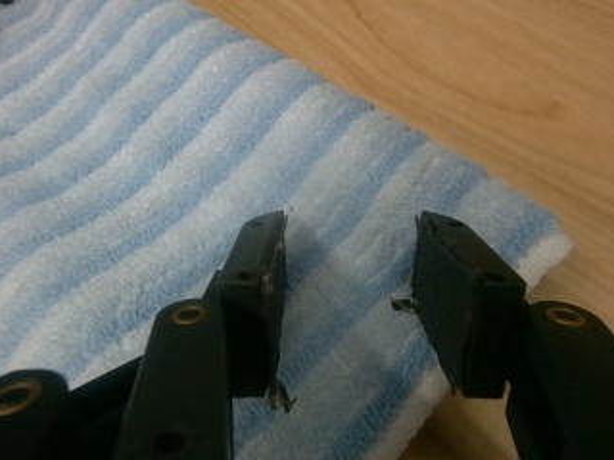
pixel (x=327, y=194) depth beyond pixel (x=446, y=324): 3.3 centimetres
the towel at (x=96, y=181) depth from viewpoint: 14.4 centimetres
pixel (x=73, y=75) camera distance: 17.5 centimetres
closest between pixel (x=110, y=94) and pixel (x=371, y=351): Pixel (x=371, y=351)
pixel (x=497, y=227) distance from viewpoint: 9.6 centimetres
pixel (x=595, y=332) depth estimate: 6.4 centimetres
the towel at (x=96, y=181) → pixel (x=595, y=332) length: 14.5 centimetres
